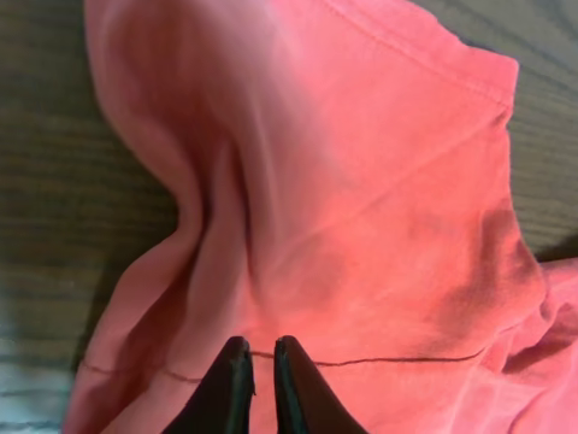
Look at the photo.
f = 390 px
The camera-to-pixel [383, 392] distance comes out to 6.5 inches.
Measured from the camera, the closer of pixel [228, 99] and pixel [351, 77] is pixel [228, 99].
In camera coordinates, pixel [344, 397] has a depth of 6.2 inches.
